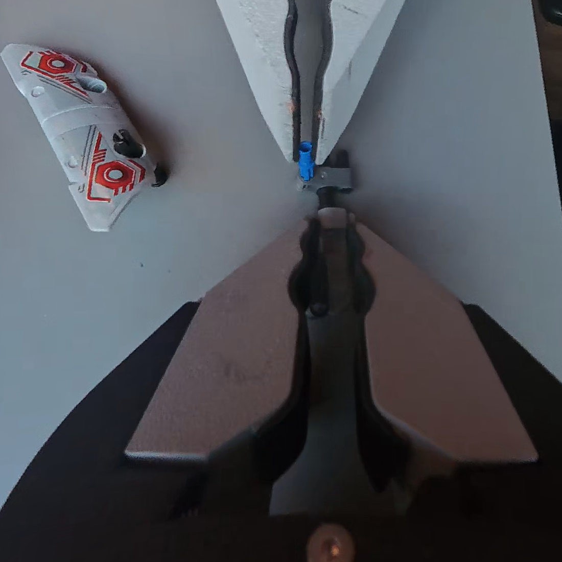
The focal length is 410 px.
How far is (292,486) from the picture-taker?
0.137 metres

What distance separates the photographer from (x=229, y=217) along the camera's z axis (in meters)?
0.152

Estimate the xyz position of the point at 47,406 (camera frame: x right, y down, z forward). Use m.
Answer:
(-0.068, 0.037, 0.136)

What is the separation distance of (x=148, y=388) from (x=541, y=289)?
0.503 feet

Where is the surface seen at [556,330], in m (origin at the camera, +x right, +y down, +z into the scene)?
(0.112, 0.020, 0.154)

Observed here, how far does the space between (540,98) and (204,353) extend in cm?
19.2

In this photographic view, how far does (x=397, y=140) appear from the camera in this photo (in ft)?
0.540

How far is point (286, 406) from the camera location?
73 mm

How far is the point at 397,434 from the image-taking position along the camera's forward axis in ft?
0.219

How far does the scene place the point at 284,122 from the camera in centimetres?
12.7

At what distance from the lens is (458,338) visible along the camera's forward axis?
8.2cm

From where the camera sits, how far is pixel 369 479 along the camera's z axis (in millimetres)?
138

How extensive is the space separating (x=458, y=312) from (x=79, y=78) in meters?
0.143

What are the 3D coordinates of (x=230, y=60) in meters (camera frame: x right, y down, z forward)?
(-0.019, -0.088, 0.164)

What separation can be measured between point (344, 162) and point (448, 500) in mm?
126

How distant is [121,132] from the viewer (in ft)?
0.431
